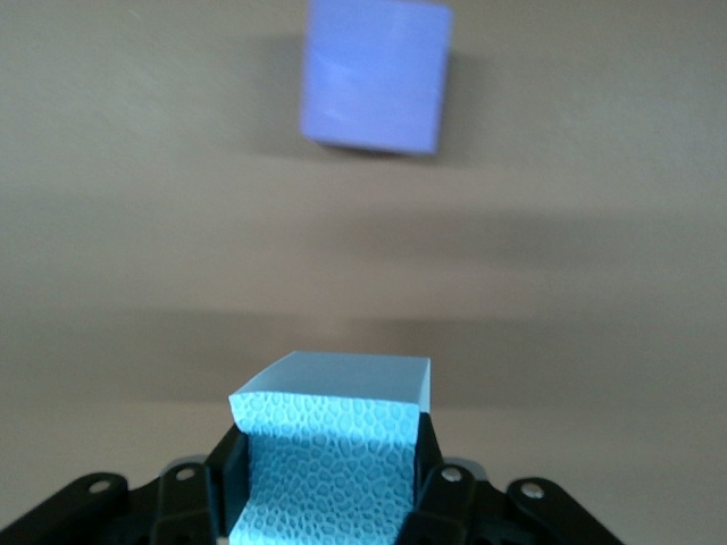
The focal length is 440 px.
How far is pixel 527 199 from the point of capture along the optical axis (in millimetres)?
267

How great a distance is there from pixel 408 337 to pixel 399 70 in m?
0.16

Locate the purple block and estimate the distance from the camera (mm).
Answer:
(377, 74), 194 mm

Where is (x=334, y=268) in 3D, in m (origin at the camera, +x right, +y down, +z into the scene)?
(-0.020, -0.004, 0.273)

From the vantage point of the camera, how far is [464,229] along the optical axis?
0.887ft

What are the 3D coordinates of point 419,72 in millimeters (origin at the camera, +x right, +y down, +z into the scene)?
(24, -90, 194)

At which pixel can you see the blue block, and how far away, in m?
(340, 449), 0.136 m

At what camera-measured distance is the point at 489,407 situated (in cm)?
30.0

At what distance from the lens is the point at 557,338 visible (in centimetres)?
29.0

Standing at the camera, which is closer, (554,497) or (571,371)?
(554,497)

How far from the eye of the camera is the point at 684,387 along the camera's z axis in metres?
0.30

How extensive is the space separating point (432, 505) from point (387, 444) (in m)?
0.03

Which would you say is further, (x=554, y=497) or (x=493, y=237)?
(x=493, y=237)

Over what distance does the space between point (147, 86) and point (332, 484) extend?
0.23 metres

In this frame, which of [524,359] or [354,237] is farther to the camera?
[524,359]

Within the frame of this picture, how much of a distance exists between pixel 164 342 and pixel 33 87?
0.533 feet

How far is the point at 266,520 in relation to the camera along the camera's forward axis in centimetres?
13.8

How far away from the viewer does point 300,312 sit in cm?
28.0

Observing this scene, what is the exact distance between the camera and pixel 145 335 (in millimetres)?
280
